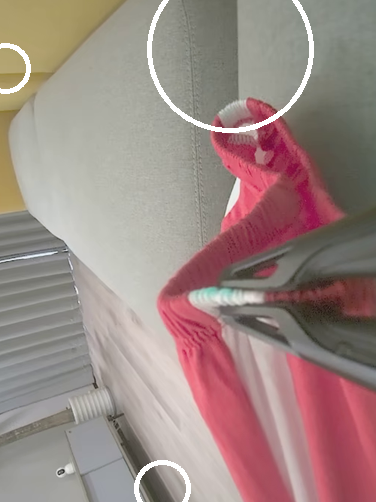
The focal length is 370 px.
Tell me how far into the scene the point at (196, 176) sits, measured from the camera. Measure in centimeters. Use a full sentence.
Along the camera's viewing axis, the point at (196, 176) is 47 centimeters out.

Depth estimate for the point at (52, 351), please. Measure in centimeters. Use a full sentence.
In this image, the depth of the point at (52, 351) is roughly 373 centimeters.

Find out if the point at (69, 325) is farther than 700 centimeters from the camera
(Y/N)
N

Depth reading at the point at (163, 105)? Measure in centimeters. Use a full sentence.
The depth at the point at (163, 105) is 48 centimeters.

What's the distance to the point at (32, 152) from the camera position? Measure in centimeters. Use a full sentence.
From the viewpoint of this photo, the point at (32, 152) is 148 centimeters away.

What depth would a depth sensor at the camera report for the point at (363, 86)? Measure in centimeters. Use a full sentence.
The point at (363, 86) appears at a camera distance of 20 centimeters.

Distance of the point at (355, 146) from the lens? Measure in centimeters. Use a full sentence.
From where the picture was taken, the point at (355, 146) is about 21 centimeters away.

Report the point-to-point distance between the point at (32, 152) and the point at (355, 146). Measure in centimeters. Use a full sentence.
Measured point to point, the point at (32, 152) and the point at (355, 146) are 148 centimeters apart.

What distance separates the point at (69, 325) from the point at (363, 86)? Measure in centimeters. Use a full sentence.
distance from the point at (69, 325) to the point at (363, 86) is roughly 388 centimeters

